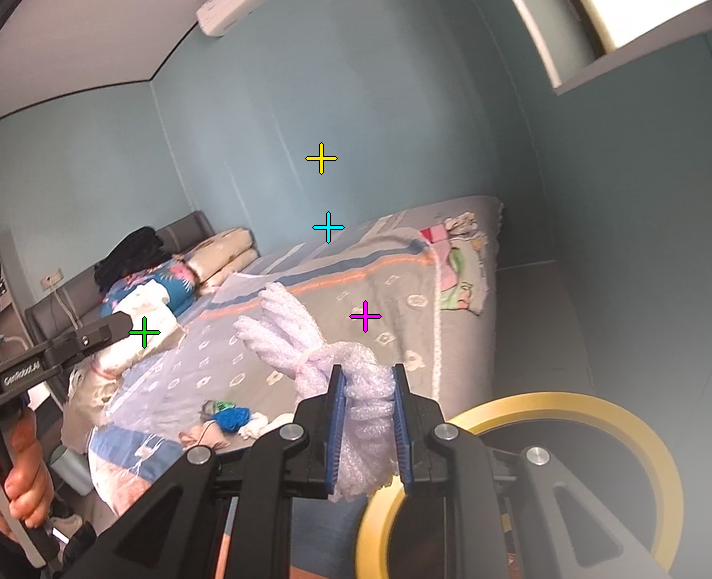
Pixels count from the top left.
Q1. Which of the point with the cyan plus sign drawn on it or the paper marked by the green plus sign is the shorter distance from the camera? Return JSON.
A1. {"estimate": "paper marked by the green plus sign"}

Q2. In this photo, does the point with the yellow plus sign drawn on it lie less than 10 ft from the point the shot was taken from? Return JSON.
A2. {"estimate": true}

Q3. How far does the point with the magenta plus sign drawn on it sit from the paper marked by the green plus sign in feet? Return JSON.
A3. {"estimate_ft": 1.8}

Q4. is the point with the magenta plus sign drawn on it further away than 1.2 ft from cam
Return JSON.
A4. {"estimate": true}

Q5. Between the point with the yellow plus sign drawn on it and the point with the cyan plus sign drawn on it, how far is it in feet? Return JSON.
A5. {"estimate_ft": 1.6}

